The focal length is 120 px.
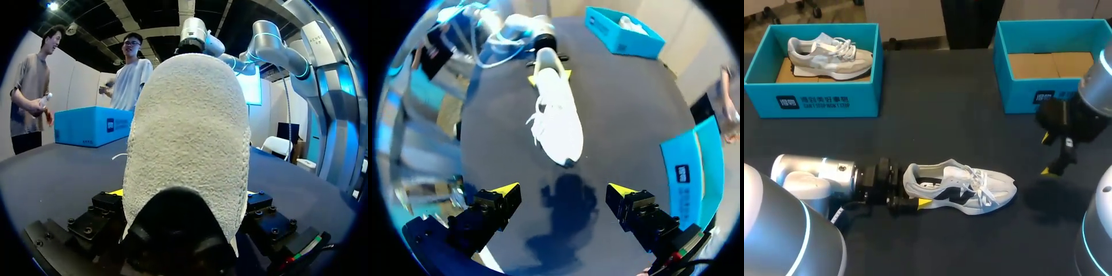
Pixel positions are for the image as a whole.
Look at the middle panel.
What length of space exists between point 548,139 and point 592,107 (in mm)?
167

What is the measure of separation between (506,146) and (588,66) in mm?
376

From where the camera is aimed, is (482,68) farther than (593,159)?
Yes

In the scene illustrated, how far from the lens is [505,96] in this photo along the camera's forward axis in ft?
1.133

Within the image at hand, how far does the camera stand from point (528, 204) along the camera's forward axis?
0.886 ft

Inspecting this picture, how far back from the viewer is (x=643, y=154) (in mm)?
288

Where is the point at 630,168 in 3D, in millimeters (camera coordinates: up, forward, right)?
(-71, 282, 176)

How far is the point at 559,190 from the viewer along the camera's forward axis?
0.277m

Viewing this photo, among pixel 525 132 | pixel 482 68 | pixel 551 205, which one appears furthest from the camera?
pixel 482 68

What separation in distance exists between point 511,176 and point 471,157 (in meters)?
0.165

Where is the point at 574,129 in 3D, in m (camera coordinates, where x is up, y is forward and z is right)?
(0.025, 0.245, 0.022)

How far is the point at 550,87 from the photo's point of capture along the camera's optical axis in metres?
0.236

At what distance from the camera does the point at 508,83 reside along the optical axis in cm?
35.9

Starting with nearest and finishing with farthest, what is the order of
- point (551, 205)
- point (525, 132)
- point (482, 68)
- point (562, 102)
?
point (562, 102), point (551, 205), point (525, 132), point (482, 68)

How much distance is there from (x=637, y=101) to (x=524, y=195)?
1.451ft

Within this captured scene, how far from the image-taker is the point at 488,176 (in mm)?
287

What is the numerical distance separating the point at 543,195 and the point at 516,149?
0.138 m

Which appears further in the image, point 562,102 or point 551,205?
point 551,205

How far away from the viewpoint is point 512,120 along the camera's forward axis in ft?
1.061

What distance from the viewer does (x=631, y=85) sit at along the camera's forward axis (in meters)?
0.343

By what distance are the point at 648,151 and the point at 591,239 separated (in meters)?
0.295

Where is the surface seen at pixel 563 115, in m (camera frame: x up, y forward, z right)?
(0.052, 0.238, -0.001)

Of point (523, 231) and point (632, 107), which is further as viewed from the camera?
point (632, 107)
